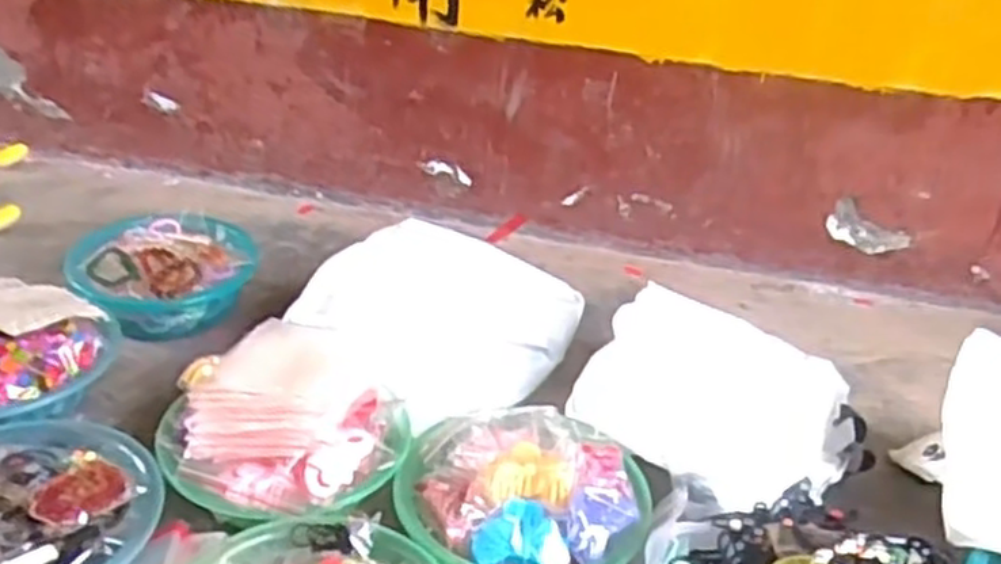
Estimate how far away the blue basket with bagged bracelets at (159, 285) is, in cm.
121.9
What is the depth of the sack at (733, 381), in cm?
105.8
